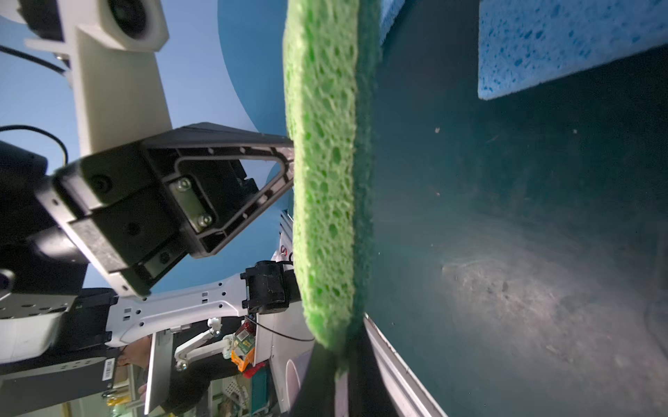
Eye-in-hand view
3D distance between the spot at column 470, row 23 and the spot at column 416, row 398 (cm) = 37.4
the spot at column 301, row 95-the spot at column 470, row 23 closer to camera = spot at column 301, row 95
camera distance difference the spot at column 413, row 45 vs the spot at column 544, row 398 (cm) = 11.2
